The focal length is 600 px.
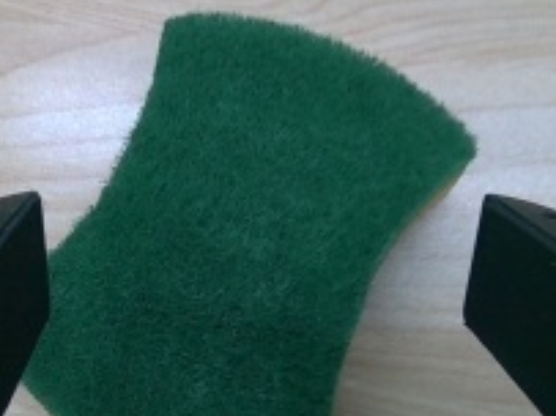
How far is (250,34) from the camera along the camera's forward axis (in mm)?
138

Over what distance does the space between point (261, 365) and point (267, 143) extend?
0.046m

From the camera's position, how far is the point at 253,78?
0.134 m

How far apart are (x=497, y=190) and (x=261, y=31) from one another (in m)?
0.071

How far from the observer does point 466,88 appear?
0.165 m

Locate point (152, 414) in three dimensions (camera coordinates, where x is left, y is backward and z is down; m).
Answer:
(0.025, -0.113, 0.040)

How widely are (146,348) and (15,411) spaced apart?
4.8cm

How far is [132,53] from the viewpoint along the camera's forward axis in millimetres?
167

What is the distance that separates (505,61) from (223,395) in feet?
0.382

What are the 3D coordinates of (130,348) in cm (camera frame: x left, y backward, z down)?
(3.0, -11.6, 2.8)

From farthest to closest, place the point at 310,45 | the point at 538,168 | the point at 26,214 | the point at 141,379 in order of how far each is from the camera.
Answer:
the point at 538,168
the point at 310,45
the point at 141,379
the point at 26,214

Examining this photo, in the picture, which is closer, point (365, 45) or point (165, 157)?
point (165, 157)

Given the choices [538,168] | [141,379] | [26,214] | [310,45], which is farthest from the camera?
[538,168]

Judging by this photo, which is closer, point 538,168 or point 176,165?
point 176,165

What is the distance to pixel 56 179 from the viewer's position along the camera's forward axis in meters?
0.155

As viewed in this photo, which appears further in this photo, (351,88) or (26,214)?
(351,88)

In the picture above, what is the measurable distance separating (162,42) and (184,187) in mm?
38

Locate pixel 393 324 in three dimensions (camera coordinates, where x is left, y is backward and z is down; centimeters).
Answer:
(-2.7, -14.6, 2.8)

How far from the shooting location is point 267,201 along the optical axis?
12.4 centimetres

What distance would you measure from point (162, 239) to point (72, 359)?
0.100 feet

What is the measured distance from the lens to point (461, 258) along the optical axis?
15.1 centimetres

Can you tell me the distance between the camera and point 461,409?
0.460ft

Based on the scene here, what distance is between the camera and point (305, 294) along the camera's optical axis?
119mm
